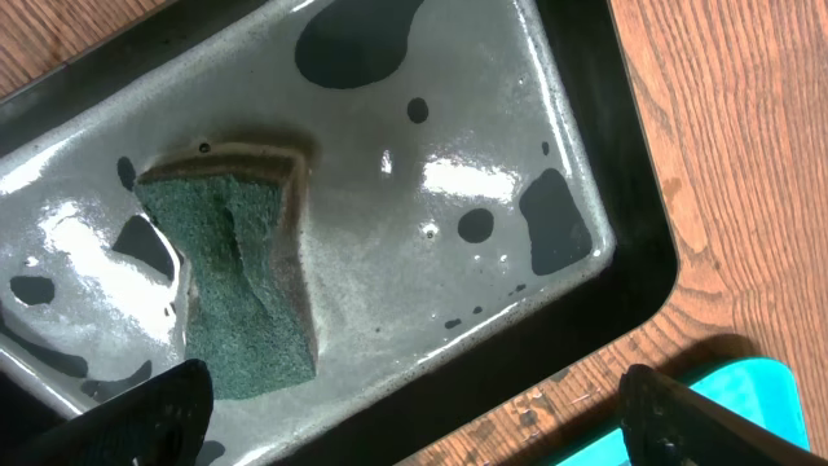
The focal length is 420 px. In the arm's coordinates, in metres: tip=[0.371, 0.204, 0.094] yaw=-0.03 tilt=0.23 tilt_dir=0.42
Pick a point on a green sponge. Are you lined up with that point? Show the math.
Green sponge: pixel (239, 285)
Going straight down, the gripper lands at: (369, 238)
Offset right in the picture ≈ -0.049 m
Offset up in the picture ≈ -0.003 m
Picture right, in the arm's axes = (cos(yaw), sin(yaw)) = (cos(-0.03), sin(-0.03)) = (1.000, -0.030)
Picture up, in the arm's axes = (-sin(yaw), cos(yaw)) = (0.030, 1.000)
Move = offset right × picture right + offset up × picture up = -0.049 × (1.000, -0.030) + (-0.003) × (0.030, 1.000) = (-0.049, -0.002) m
Goal = tip + move = (0.371, 0.204) + (-0.049, -0.002) = (0.322, 0.202) m
Distance to move = √((-0.049)² + (-0.002)²) = 0.049 m
Lined up (within 0.02 m)? 0.049 ≥ 0.02, so no
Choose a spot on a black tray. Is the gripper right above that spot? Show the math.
Black tray: pixel (427, 246)
Going straight down, the gripper lands at: (369, 238)
Offset right in the picture ≈ 0.025 m
Offset up in the picture ≈ -0.005 m
Picture right, in the arm's axes = (cos(yaw), sin(yaw)) = (cos(-0.03), sin(-0.03)) = (1.000, -0.030)
Picture up, in the arm's axes = (-sin(yaw), cos(yaw)) = (0.030, 1.000)
Move = offset right × picture right + offset up × picture up = 0.025 × (1.000, -0.030) + (-0.005) × (0.030, 1.000) = (0.025, -0.006) m
Goal = tip + move = (0.371, 0.204) + (0.025, -0.006) = (0.396, 0.198) m
Distance to move = √(0.025² + (-0.006)²) = 0.026 m
Lined up (within 0.02 m)? 0.026 ≥ 0.02, so no
